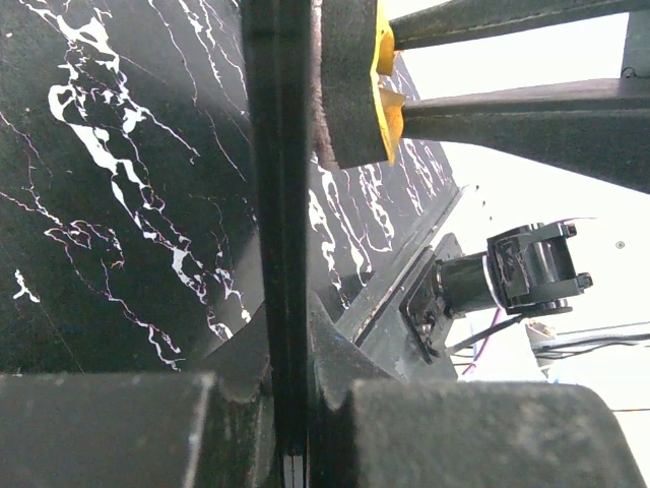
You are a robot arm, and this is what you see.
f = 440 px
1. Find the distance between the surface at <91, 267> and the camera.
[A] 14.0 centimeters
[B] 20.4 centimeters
B
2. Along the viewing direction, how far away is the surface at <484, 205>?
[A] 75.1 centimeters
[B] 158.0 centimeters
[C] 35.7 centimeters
A
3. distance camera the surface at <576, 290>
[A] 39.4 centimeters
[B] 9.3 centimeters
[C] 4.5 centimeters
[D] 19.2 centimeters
A
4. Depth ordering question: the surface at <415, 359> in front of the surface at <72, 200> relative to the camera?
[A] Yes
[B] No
B
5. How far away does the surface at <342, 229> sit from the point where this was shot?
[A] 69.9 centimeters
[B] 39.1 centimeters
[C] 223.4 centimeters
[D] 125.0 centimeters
B
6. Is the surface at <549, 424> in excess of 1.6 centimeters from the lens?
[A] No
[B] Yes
B
